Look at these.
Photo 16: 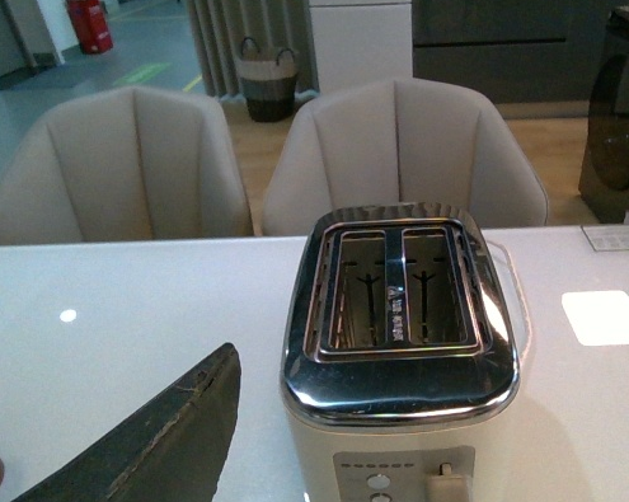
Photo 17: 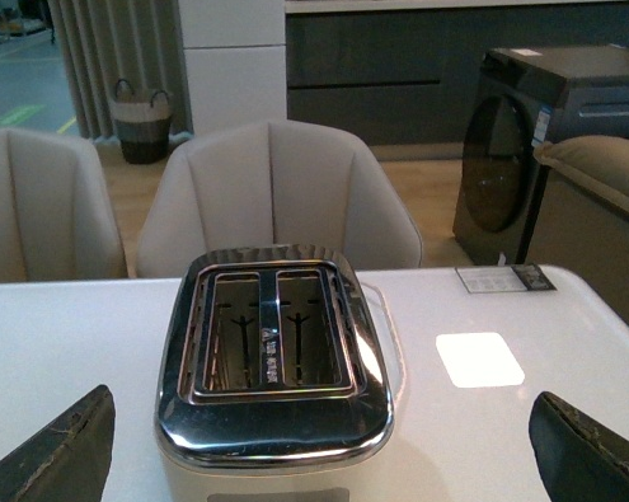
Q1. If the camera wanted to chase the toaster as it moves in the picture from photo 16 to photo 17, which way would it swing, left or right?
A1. left

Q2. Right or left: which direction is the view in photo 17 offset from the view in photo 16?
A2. right

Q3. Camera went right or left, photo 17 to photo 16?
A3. left

